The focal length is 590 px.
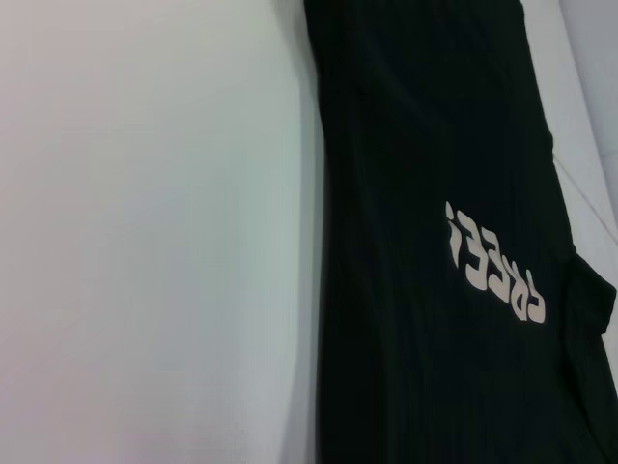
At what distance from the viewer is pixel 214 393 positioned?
0.184 meters

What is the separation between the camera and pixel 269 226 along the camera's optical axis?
23.1 cm

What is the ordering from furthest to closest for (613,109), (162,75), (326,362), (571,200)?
(613,109) → (571,200) → (326,362) → (162,75)

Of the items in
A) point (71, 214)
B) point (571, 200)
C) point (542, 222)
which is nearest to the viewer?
point (71, 214)

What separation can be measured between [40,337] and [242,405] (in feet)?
0.238

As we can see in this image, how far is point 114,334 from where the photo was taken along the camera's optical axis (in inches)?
6.34

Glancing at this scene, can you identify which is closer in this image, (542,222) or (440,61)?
(440,61)

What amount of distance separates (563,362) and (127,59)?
17.77 inches

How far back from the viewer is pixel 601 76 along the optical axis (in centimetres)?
114.6

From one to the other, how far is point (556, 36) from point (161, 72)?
1.038 metres

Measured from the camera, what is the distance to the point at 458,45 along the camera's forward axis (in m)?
0.511

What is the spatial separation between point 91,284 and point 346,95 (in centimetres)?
18.0

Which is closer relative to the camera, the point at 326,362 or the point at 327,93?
the point at 326,362

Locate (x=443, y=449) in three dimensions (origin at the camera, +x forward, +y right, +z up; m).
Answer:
(0.294, 0.070, -0.105)

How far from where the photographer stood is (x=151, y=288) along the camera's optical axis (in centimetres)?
17.5

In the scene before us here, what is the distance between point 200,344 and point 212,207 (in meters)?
0.049

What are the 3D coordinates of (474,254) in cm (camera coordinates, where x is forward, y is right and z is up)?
(40.0, 11.6, -1.2)

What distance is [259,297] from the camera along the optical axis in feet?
0.705

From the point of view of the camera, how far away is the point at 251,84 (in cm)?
24.7

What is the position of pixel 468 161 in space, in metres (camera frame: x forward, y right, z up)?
(0.452, 0.127, 0.057)

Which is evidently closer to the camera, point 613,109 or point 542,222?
point 542,222

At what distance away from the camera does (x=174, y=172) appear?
194 mm

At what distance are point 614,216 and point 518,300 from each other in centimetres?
70.9
